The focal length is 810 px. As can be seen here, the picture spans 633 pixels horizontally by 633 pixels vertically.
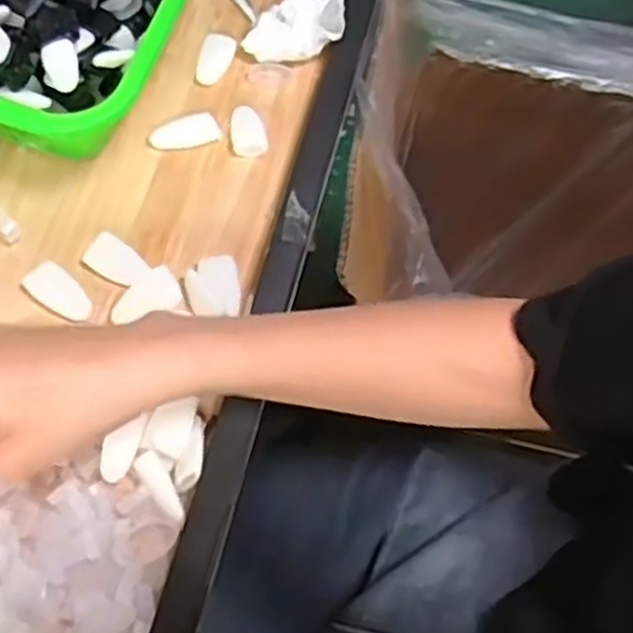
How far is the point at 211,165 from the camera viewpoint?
53.7 centimetres

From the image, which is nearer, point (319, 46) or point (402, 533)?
point (402, 533)

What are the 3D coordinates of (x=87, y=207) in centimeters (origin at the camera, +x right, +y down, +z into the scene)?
(-14.6, -6.9, 49.7)

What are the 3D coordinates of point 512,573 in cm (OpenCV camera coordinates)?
(10.6, 14.1, 47.7)

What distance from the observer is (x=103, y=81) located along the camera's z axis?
510mm

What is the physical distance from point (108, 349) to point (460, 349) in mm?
178

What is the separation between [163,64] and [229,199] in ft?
0.43

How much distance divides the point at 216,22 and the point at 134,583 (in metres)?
0.41

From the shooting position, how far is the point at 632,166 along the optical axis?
767 mm

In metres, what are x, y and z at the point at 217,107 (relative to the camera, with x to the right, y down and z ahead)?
(-0.071, -0.150, 0.564)

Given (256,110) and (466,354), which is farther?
(256,110)

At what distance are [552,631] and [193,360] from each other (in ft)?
0.70

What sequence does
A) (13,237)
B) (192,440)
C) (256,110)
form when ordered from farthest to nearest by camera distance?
(256,110), (13,237), (192,440)

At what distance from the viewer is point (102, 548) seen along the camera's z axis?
402 mm

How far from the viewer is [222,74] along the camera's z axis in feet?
1.88

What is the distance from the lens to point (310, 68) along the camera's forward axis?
0.58m

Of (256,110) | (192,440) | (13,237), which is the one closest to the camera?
(192,440)

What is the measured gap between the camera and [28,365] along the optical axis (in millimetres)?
340

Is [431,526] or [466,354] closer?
[466,354]

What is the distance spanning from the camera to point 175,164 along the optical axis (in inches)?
20.88

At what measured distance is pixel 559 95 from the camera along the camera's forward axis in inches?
28.19

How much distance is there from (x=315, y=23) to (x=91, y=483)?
365 mm

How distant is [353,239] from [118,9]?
22.5 centimetres
